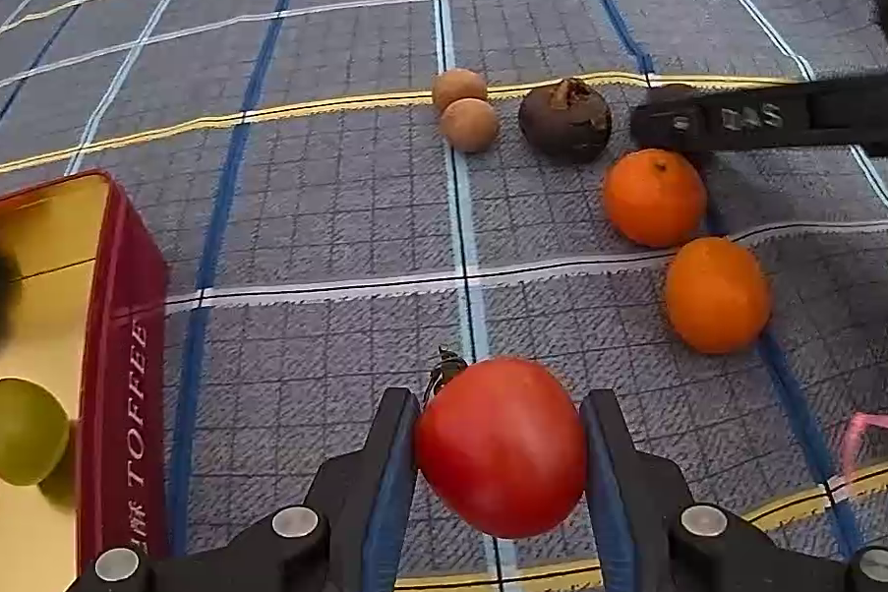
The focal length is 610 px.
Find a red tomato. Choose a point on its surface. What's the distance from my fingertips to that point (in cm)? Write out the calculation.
Where the fingertips would meet: at (498, 408), depth: about 13.1 cm
Red tomato: at (502, 443), depth: about 9.4 cm
Forward = object depth - fingertip depth = 9.4 - 13.1 = -3.7 cm
Right of the fingertips: about 0.1 cm
Down from the fingertips: about -0.4 cm
Total distance = sqrt(forward^2 + right^2 + down^2) = sqrt((-3.7)^2 + 0.1^2 + (-0.4)^2) = 3.7 cm
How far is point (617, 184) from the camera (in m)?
0.22
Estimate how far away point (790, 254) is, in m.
0.22
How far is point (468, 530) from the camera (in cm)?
16.4
